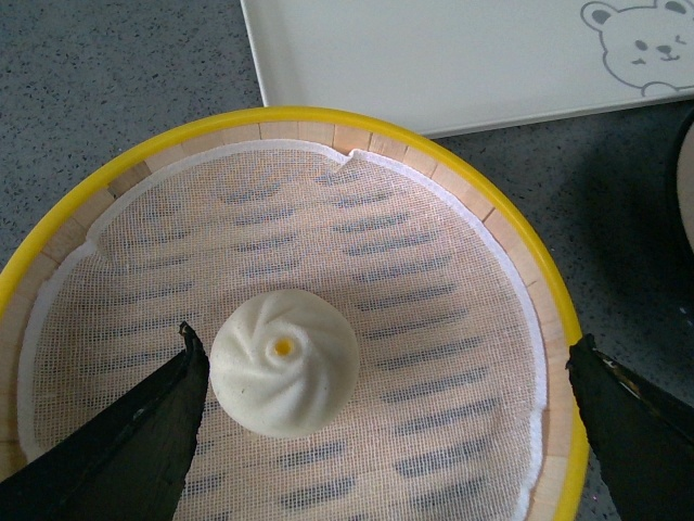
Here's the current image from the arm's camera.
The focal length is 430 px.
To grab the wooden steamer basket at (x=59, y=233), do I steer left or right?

left

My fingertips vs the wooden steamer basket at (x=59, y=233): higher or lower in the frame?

lower

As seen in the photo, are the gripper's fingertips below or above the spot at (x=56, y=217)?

below

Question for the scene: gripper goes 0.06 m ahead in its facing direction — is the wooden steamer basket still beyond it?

yes

